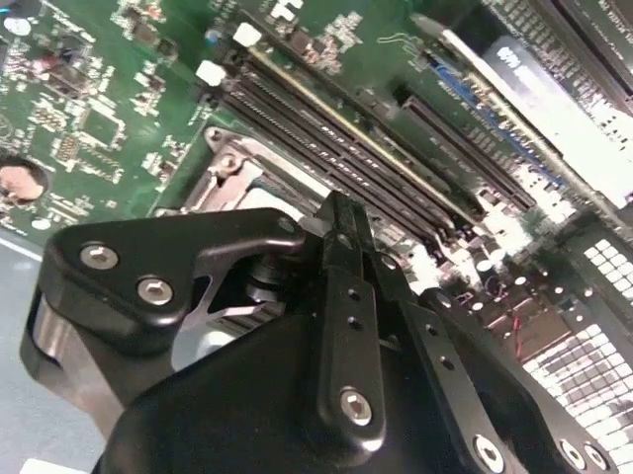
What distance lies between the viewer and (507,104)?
0.109m

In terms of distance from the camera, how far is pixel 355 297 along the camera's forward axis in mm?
92

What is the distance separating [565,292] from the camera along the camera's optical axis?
0.229 m

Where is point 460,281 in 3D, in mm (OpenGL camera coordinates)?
(90, -29, -241)

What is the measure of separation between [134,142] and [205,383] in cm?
16.1

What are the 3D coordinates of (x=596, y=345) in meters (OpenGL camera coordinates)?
(0.147, -0.058, -0.202)

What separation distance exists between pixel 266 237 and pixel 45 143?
0.513 feet

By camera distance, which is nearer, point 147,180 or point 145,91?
point 145,91

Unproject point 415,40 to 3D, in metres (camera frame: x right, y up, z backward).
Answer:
(0.043, 0.082, -0.164)

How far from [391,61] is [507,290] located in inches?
5.93

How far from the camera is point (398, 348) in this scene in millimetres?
91

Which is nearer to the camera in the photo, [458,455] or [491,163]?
[458,455]

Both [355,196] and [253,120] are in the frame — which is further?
[355,196]

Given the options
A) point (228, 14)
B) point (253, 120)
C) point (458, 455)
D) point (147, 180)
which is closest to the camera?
point (458, 455)

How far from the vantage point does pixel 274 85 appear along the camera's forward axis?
171mm

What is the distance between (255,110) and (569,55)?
0.139 m

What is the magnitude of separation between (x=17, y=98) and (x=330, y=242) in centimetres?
16.7

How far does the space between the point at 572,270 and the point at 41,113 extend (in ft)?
0.962

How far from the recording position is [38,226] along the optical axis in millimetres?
217

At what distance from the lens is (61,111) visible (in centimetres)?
18.1

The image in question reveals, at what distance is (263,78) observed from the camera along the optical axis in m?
0.169

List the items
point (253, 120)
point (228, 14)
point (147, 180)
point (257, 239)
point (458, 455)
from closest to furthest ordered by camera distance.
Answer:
point (458, 455) → point (257, 239) → point (228, 14) → point (253, 120) → point (147, 180)

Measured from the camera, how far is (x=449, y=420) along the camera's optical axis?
67 mm
